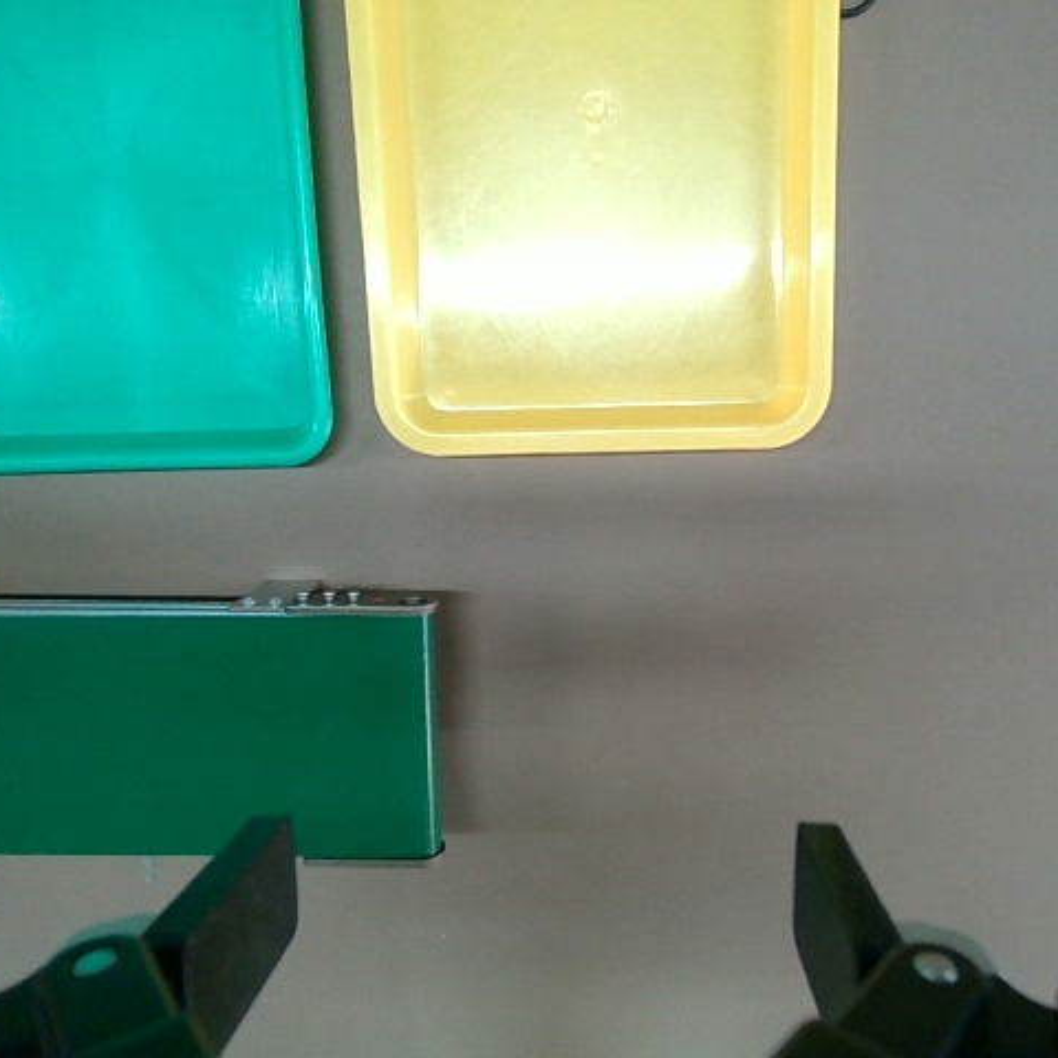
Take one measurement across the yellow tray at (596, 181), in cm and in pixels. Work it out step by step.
Real span ≈ 26.4 cm
Opposite edges: (364, 228), (834, 228)
Span in the image = 834 − 364 = 470 px
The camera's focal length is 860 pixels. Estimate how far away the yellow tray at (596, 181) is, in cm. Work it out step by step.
Depth = focal length × real span ÷ span in the image = 860 × 26.4 ÷ 470 = 48.3 cm
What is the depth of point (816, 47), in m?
0.458
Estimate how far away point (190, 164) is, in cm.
49.3
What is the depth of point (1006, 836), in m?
0.572
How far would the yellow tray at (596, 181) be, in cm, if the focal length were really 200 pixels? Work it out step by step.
Depth = focal length × real span ÷ span in the image = 200 × 26.4 ÷ 470 = 11.2 cm
